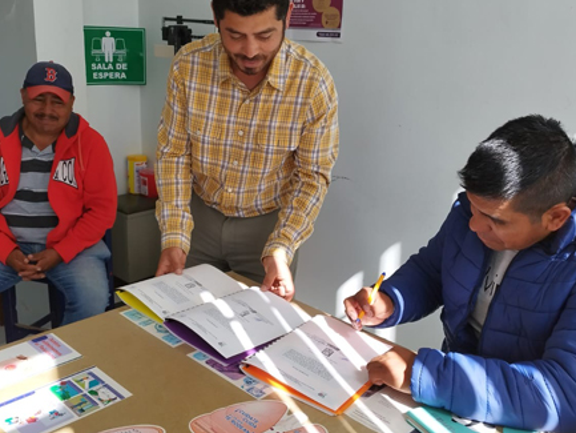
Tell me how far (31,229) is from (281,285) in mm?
1338

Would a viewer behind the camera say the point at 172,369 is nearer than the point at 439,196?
Yes

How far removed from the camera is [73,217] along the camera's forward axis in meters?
2.34

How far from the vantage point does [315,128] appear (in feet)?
5.47

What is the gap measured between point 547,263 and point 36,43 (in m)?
2.46

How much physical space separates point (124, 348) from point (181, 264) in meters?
0.39

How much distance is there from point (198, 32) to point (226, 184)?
1436 mm

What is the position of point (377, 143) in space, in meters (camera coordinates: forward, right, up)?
(2.26, 0.37, 0.30)

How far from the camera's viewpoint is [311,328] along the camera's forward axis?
4.30 feet

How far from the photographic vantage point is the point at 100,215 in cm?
236

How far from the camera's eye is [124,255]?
10.4 ft

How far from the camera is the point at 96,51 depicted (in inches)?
119

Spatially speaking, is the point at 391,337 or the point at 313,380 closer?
the point at 313,380

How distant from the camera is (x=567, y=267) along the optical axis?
107 cm

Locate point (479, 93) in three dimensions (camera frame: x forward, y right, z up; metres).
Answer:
(1.92, 0.68, 0.43)

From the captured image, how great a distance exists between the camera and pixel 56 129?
231 cm

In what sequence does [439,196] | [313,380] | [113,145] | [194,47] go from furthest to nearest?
[113,145] → [439,196] → [194,47] → [313,380]

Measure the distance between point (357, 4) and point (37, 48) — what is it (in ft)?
5.02

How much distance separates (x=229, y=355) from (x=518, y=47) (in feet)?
4.53

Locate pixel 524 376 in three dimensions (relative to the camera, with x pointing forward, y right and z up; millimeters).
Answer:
(985, 422, -284)

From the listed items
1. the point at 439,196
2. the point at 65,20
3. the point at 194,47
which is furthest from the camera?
the point at 65,20

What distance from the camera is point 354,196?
2390mm

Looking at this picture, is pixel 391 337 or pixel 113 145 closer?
pixel 391 337
